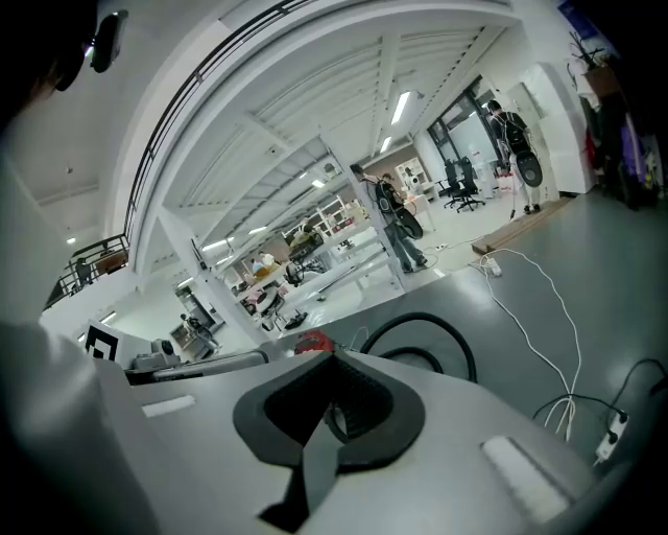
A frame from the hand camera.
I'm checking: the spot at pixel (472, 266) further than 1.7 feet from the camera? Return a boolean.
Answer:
true
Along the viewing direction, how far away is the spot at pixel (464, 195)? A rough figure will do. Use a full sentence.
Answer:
The spot at pixel (464, 195) sits 9 feet from the camera.
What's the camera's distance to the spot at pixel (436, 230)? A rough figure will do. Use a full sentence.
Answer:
The distance from the camera to the spot at pixel (436, 230) comes out to 10 feet.
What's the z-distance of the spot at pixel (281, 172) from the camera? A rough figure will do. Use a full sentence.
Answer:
The camera depth at the spot at pixel (281, 172) is 5 feet.
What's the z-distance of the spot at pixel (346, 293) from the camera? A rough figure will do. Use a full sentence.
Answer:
The z-distance from the camera to the spot at pixel (346, 293) is 8 feet.
